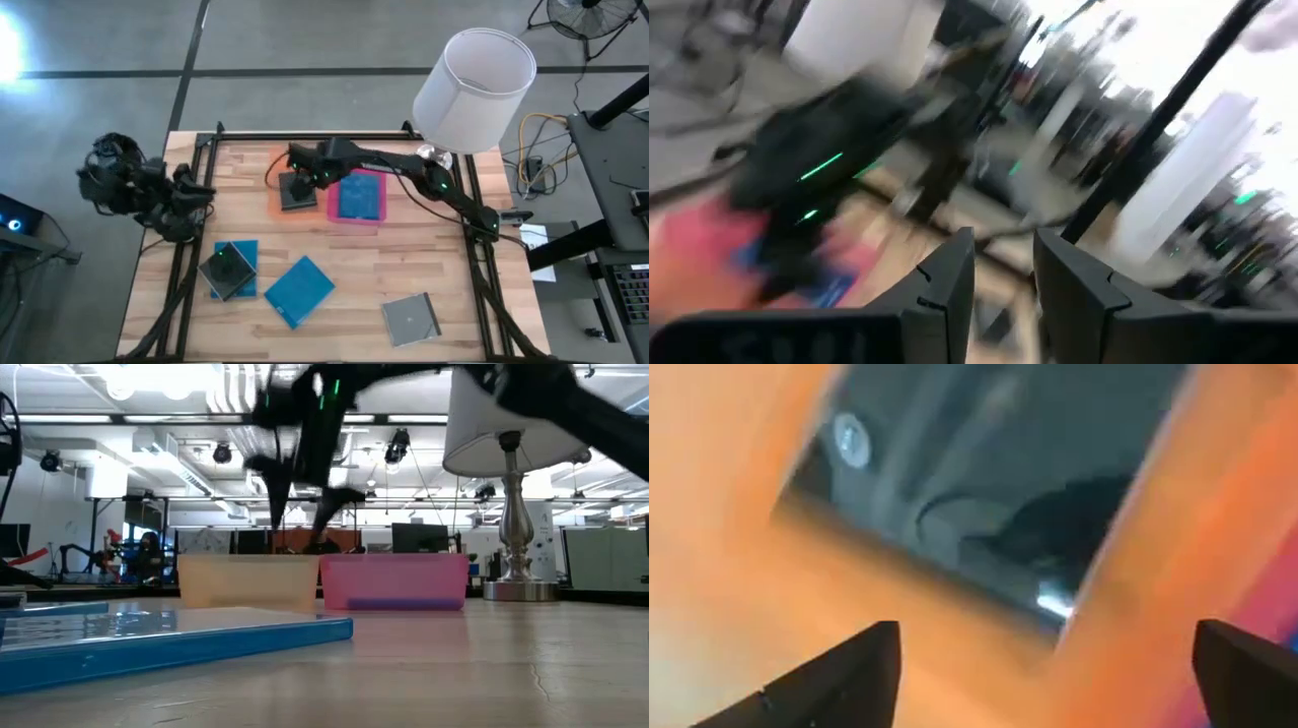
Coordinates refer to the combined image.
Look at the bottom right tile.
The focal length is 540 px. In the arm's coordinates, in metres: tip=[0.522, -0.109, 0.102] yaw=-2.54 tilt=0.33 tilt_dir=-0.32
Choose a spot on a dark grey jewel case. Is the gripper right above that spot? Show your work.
Dark grey jewel case: pixel (979, 430)
Where the gripper would land: (1092, 585)
Error right in the image ~ -0.044 m
Error up in the image ~ 0.059 m
Image right, in the arm's axes = (cos(yaw), sin(yaw)) = (cos(-2.54), sin(-2.54)) = (-0.824, -0.566)
Image up, in the arm's axes = (-sin(yaw), cos(yaw)) = (0.566, -0.824)
Move = error right * image right + error up * image up = -0.044 * (-0.824, -0.566) + 0.059 * (0.566, -0.824) = (0.070, -0.024) m
Goal = tip + move = (0.522, -0.109) + (0.070, -0.024) = (0.592, -0.133) m
Distance to move = sqrt(0.070**2 + (-0.024)**2) = 0.074 m
Lined up (within 0.02 m)? 0.074 >= 0.02, so no
